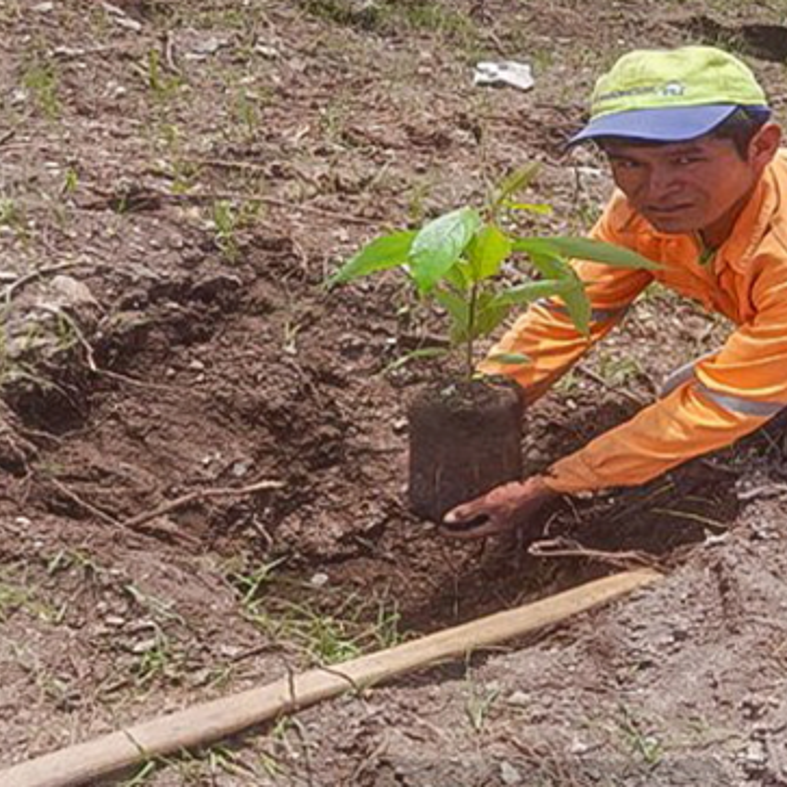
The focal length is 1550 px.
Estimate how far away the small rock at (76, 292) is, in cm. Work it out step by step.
Edge pixels: (48, 282), (97, 303)
True span ≈ 11.1 cm
Span in the image = √((97 - 48)² + (303 - 282)²) = 53 px
Depth = focal length × true span / span in the image = 1550 × 11.1 / 53 = 324.6 cm
